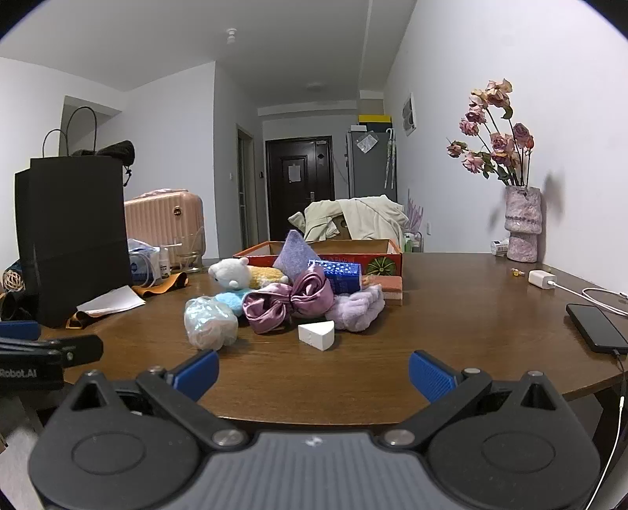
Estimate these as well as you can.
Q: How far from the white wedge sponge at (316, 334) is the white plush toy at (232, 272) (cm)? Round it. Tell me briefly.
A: About 18 centimetres.
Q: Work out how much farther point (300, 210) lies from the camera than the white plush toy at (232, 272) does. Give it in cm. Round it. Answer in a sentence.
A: Point (300, 210) sits 456 centimetres further back.
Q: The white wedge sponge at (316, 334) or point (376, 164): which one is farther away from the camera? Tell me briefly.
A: Point (376, 164), I'd say.
